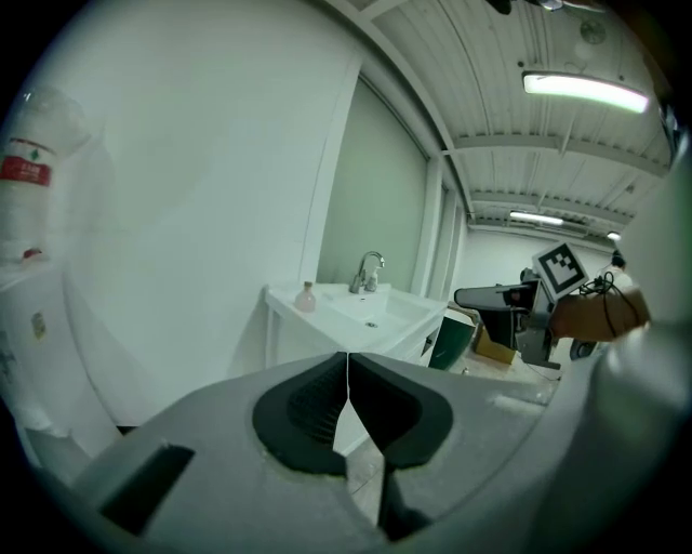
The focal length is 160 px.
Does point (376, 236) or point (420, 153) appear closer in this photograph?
point (376, 236)

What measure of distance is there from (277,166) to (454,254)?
137.76 inches

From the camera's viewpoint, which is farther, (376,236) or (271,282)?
(376,236)

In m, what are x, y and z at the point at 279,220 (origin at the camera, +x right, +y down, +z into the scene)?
(-0.272, -0.226, 0.620)

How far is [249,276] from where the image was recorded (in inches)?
23.05

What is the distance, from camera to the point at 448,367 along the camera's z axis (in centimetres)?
139.2

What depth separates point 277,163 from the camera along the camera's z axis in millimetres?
552

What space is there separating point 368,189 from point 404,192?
23.84 inches

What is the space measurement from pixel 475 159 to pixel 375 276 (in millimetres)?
2632

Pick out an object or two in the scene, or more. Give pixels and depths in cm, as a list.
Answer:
- bottle (307, 297): 57.3 cm

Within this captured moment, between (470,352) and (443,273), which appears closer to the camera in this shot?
(470,352)

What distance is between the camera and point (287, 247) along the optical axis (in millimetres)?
670

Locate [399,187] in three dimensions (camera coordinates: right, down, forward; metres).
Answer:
(0.504, -0.832, 1.398)

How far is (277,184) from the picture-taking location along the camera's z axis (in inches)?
22.69

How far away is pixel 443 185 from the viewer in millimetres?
2346

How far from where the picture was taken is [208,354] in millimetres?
509

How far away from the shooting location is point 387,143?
1165mm

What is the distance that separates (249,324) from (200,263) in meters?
0.311
